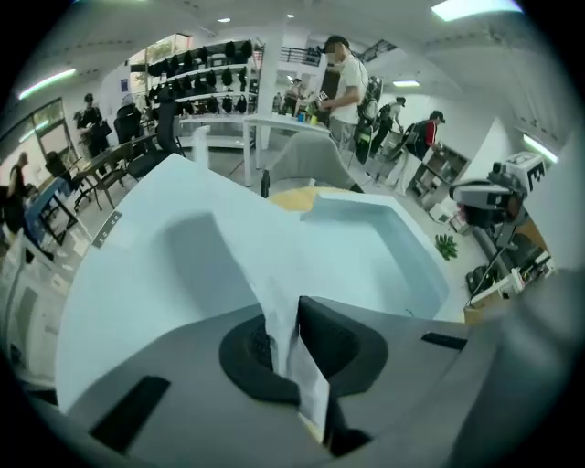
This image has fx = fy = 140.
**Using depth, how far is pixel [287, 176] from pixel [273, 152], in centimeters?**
208.2 centimeters.

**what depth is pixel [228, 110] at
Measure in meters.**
1.581 meters.

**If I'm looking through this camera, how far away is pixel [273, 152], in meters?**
2.447 meters.

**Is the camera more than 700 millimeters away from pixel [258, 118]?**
Yes.

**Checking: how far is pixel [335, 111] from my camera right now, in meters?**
0.959 meters.

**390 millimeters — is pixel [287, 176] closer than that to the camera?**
No.

